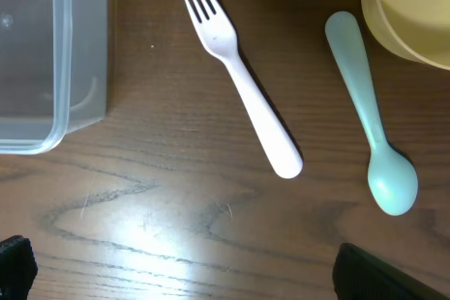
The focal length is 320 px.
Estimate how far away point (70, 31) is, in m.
0.15
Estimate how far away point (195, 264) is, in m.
0.27
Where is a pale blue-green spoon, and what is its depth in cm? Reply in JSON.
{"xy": [391, 172], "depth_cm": 23.3}
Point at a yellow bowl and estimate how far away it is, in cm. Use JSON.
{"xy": [428, 13], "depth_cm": 22.0}
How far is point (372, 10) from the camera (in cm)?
20.0
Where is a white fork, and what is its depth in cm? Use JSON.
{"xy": [213, 25], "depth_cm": 23.6}
